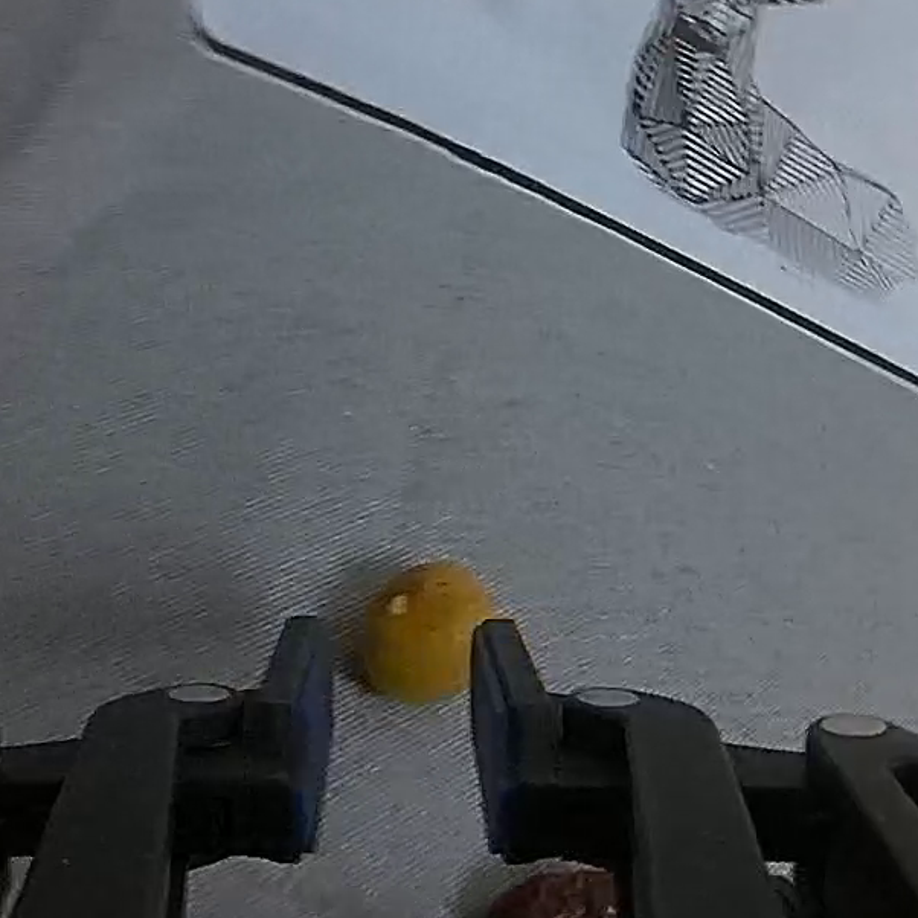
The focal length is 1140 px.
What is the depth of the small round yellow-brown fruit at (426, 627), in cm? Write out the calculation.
True size ≈ 2.8 cm
Endpoints: (397, 698), (453, 563)
Size in the image = √((453 − 397)² + (698 − 563)²) = 146 px
Depth = focal length × true size / size in the image = 1140 × 2.8 / 146 = 21.9 cm
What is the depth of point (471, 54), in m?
0.345
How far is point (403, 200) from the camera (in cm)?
30.2
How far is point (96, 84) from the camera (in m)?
0.263
